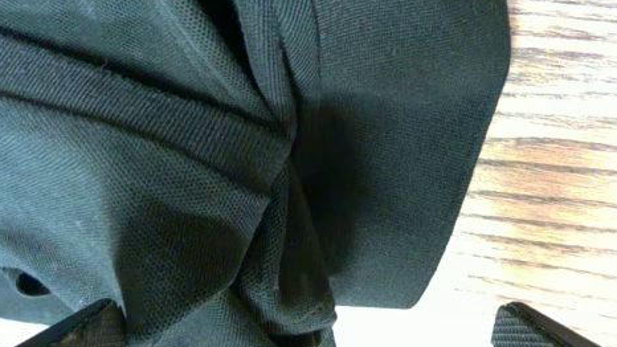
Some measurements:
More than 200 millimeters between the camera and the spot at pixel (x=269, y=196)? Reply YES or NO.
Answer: NO
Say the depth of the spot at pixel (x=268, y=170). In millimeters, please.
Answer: That's 109 millimeters.
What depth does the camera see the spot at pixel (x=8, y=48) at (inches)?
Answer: Depth: 4.2 inches.
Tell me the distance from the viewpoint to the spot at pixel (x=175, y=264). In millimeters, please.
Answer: It's roughly 99 millimeters from the lens.
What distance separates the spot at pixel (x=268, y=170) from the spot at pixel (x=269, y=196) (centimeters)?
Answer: Just about 0.7 centimeters.
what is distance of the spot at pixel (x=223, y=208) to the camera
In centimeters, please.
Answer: 10.5 centimeters from the camera.
